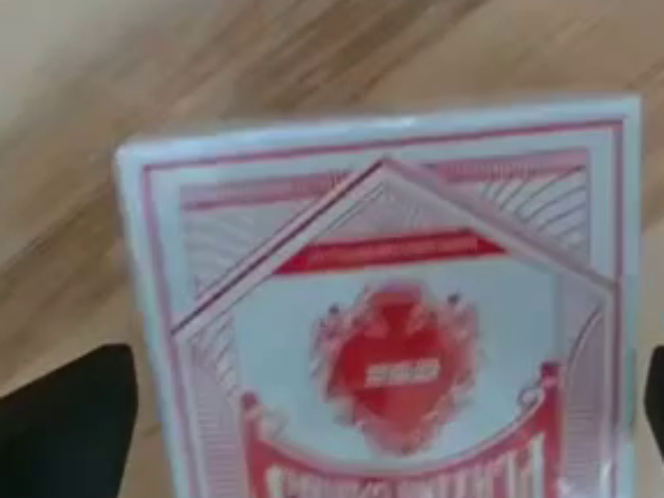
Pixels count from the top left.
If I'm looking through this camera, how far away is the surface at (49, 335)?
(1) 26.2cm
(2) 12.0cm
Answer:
2
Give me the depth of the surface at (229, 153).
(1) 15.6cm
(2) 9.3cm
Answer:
2
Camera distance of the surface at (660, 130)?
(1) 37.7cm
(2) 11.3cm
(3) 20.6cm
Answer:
2
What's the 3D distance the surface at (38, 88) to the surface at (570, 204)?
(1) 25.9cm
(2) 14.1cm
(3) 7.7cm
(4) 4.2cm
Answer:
3
